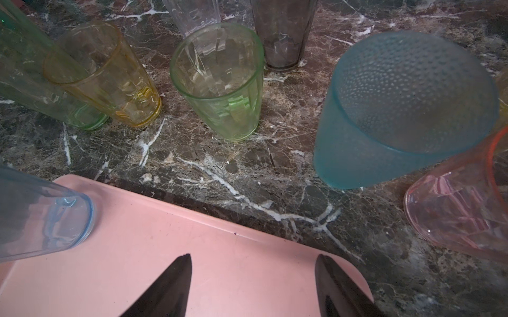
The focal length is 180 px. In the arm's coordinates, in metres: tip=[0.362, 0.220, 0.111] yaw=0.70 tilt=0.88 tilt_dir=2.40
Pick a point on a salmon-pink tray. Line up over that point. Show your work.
Salmon-pink tray: pixel (253, 270)
Where the gripper would land: (263, 256)
Gap right in the picture ≈ -0.011 m
Gap up in the picture ≈ -0.012 m
Picture right, in the arm's axes = (cos(yaw), sin(yaw)) = (cos(0.70), sin(0.70)) = (0.765, 0.644)
Picture up, in the arm's axes = (-sin(yaw), cos(yaw)) = (-0.644, 0.765)
Move = gap right * picture right + gap up * picture up = -0.011 * (0.765, 0.644) + (-0.012) * (-0.644, 0.765) = (-0.001, -0.016) m
Goal = tip + move = (0.362, 0.220) + (-0.001, -0.016) = (0.361, 0.204) m
Distance to move = sqrt((-0.001)^2 + (-0.016)^2) = 0.016 m
Lined up to begin with (within 0.02 m)? 0.016 < 0.02, so yes
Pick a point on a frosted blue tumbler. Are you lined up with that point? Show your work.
Frosted blue tumbler: pixel (411, 103)
Where the gripper would land: (263, 256)
Gap right in the picture ≈ 0.120 m
Gap up in the picture ≈ 0.100 m
Picture right, in the arm's axes = (cos(yaw), sin(yaw)) = (cos(0.70), sin(0.70)) = (0.765, 0.644)
Picture up, in the arm's axes = (-sin(yaw), cos(yaw)) = (-0.644, 0.765)
Move = gap right * picture right + gap up * picture up = 0.120 * (0.765, 0.644) + 0.100 * (-0.644, 0.765) = (0.027, 0.154) m
Goal = tip + move = (0.362, 0.220) + (0.027, 0.154) = (0.389, 0.374) m
Distance to move = sqrt(0.027^2 + 0.154^2) = 0.156 m
Lined up (within 0.02 m)? 0.156 >= 0.02, so no
